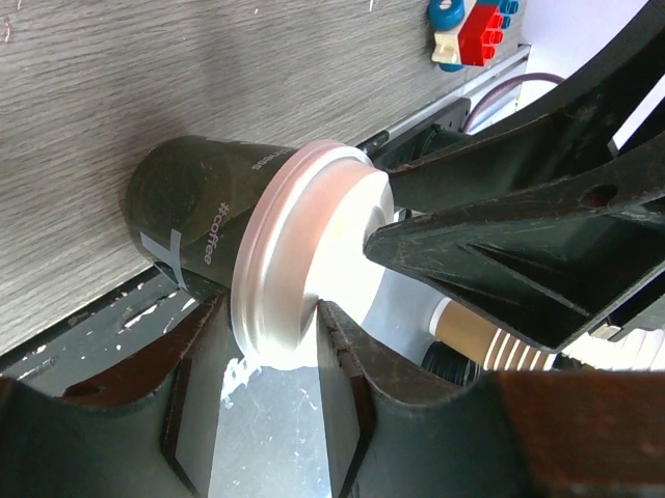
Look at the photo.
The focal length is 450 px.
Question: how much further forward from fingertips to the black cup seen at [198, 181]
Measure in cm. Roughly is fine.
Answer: 5 centimeters

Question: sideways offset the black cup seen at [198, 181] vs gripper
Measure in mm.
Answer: 28 millimeters left

